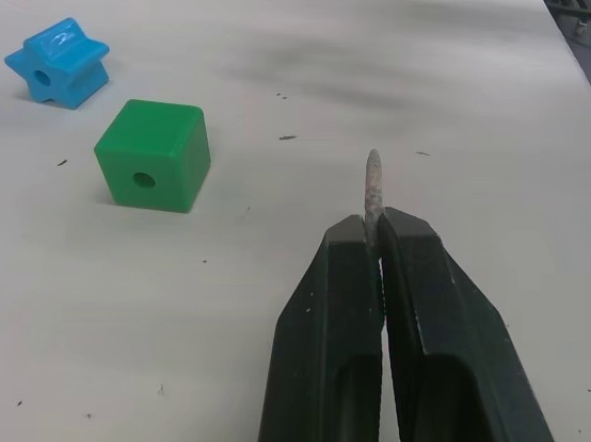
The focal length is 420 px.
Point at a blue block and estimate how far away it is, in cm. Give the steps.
Position in the image: (59, 63)
Opposite edges: (30, 91), (91, 39)
Span in the image = sqrt((91 - 30)**2 + (91 - 39)**2) = 80 px
Real span ~ 3.7 cm
Depth = focal length * real span / span in the image = 420 * 3.7 / 80 = 19.4 cm
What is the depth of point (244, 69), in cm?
23.5
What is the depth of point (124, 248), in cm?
14.4
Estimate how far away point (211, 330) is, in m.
0.125
